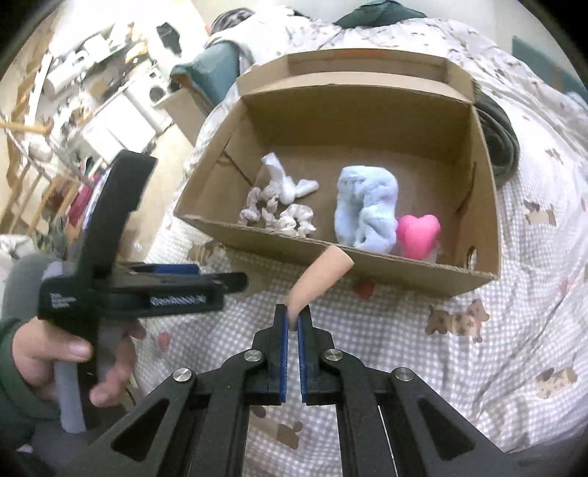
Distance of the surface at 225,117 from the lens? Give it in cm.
I'd say 22.8 cm.
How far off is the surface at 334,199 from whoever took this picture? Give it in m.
0.262 m, roughly.
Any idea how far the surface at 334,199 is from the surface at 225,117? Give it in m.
Around 0.168 m, point to point.
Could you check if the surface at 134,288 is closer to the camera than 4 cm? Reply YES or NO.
NO
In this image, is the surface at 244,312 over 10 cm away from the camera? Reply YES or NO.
YES
